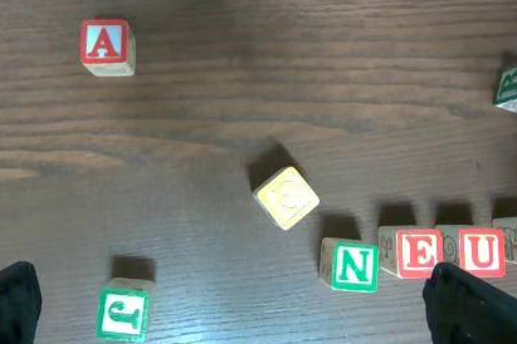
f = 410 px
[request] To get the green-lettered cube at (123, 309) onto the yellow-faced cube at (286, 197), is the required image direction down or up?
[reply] Up.
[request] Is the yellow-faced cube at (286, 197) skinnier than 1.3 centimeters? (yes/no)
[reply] No.
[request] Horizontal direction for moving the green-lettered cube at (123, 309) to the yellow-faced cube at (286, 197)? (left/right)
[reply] Right.
